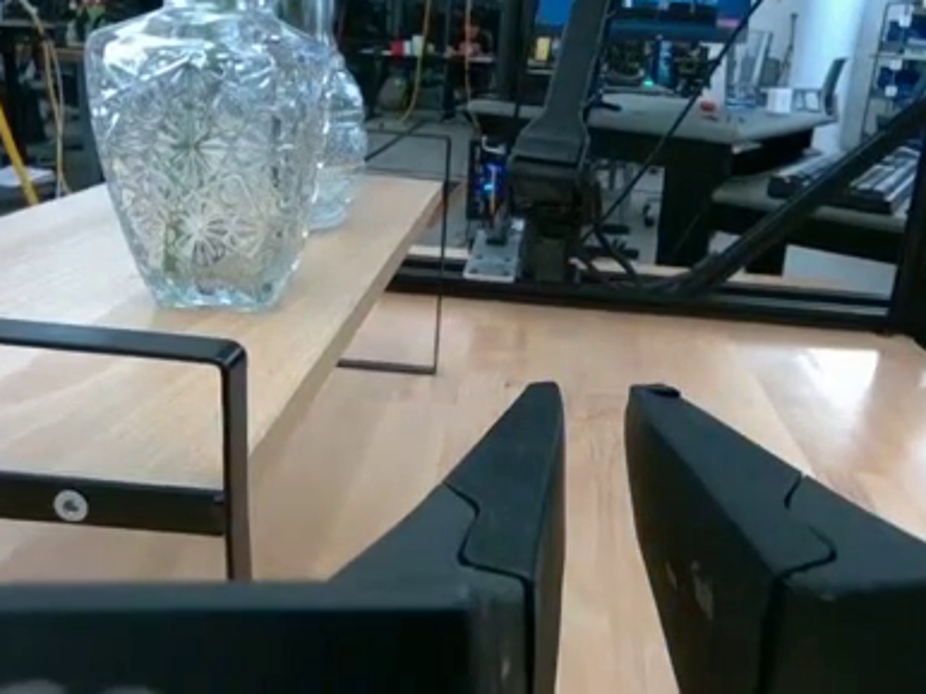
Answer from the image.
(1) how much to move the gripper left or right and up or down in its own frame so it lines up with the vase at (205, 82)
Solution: The gripper should go 11 cm to the left and 3 cm up.
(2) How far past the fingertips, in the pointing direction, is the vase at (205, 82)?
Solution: Approximately 15 cm.
